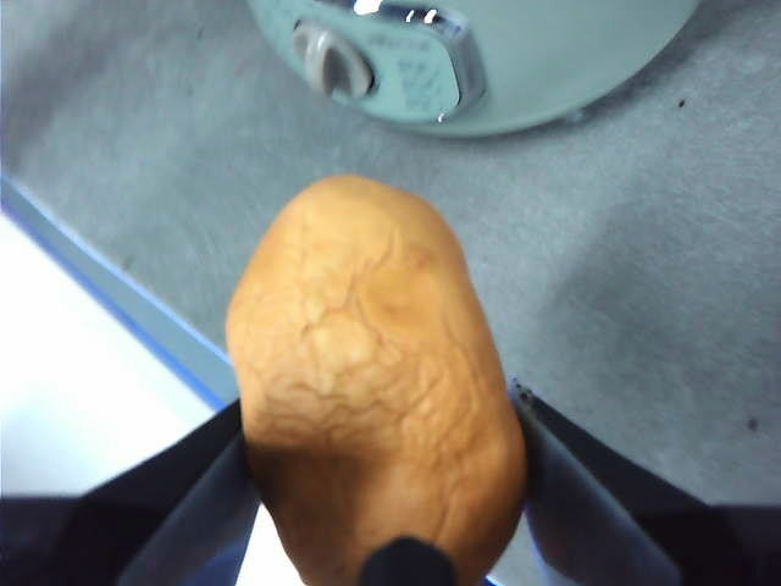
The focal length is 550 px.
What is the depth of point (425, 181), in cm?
31.7
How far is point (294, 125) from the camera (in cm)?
34.3
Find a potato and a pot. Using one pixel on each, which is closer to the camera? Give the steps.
Potato: pixel (380, 368), depth ≈ 8.9 cm
Pot: pixel (488, 50), depth ≈ 22.4 cm
Compare the depths: 8.9 < 22.4
Closer to the camera: potato
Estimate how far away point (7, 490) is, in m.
0.326
